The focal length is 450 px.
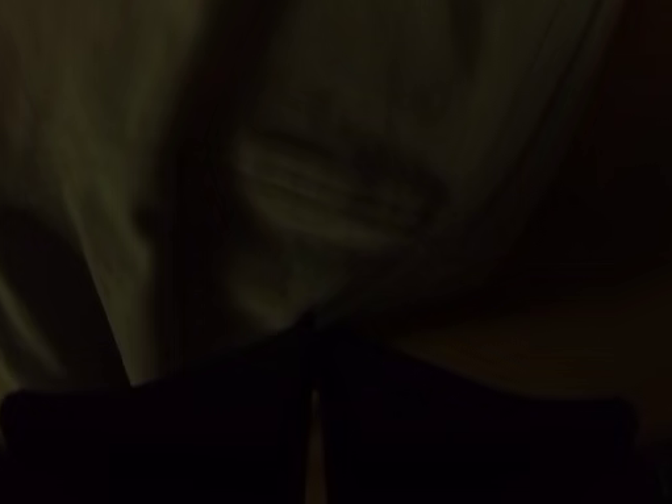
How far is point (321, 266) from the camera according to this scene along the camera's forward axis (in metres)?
0.09

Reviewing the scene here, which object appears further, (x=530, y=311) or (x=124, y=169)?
(x=530, y=311)

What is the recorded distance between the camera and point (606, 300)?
0.334 feet

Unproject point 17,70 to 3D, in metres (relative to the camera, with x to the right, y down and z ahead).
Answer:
(-0.074, -0.041, 0.080)

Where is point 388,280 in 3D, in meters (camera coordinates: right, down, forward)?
(0.011, 0.006, 0.090)

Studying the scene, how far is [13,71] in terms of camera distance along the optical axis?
8.0 centimetres

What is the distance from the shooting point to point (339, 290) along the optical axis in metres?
0.09

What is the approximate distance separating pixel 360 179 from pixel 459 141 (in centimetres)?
2.4

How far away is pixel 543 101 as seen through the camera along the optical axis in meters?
0.08

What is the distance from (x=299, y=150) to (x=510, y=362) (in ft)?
0.27

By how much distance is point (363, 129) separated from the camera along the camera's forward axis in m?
0.08

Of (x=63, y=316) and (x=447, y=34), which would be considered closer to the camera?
(x=447, y=34)

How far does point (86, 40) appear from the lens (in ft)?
0.25

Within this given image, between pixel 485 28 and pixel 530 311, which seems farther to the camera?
pixel 530 311

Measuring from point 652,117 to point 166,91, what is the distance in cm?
10.2

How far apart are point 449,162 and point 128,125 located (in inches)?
2.59

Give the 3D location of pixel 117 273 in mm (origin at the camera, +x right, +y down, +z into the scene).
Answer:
(-50, 6, 97)

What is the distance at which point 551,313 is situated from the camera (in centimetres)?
10.6

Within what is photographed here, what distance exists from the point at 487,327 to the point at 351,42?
0.08 m

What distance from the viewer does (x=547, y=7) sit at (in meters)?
0.07

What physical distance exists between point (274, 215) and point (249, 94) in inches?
0.94
